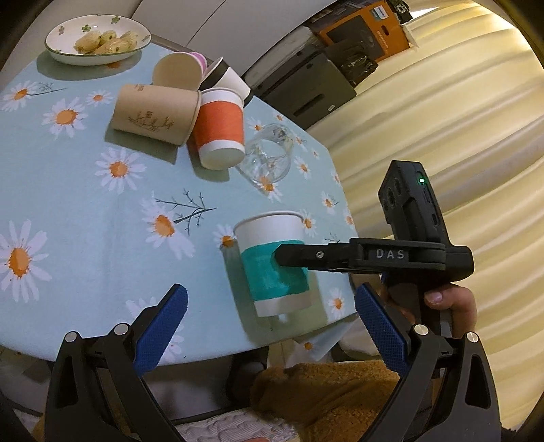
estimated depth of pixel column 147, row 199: 18 centimetres
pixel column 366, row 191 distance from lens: 105 centimetres
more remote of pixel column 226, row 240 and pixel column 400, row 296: pixel column 226, row 240
